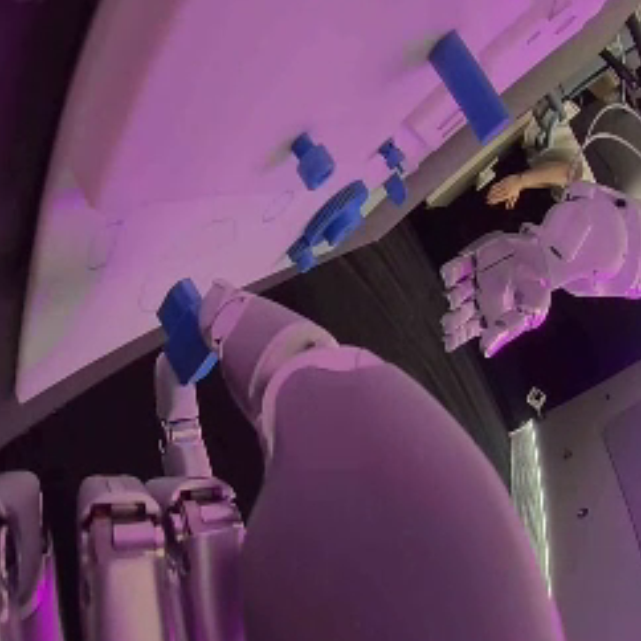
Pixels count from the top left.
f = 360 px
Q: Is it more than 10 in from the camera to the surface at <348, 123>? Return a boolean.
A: False
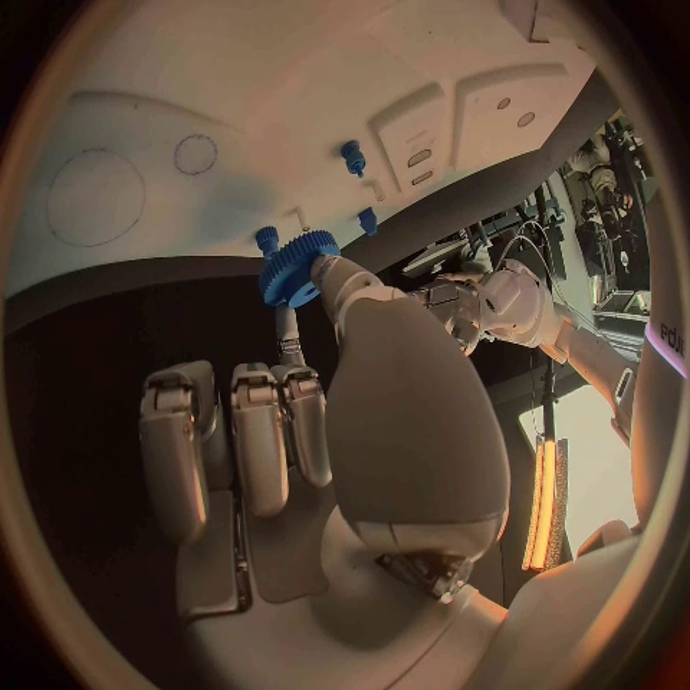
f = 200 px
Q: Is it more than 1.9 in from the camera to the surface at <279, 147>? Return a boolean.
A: True
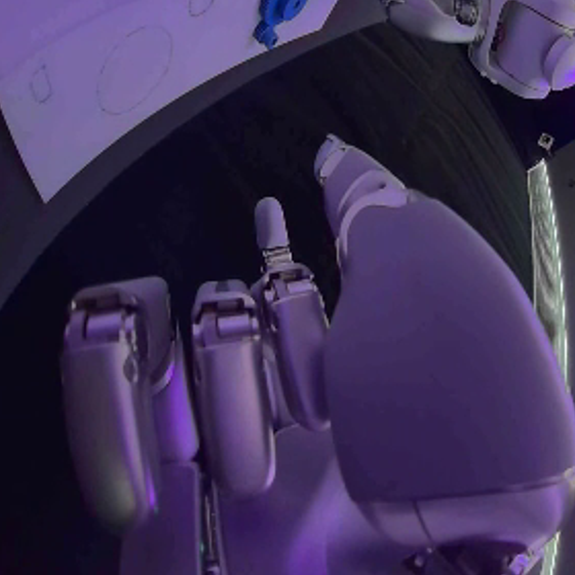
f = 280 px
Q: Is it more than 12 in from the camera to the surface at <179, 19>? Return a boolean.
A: False
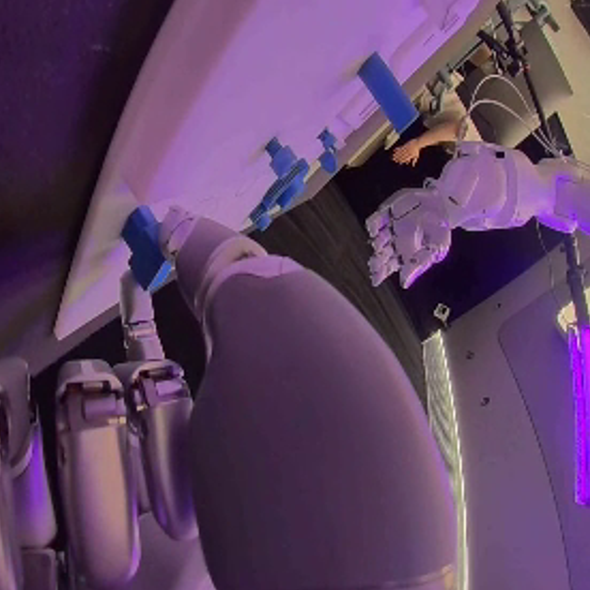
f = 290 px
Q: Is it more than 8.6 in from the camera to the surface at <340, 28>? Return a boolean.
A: False
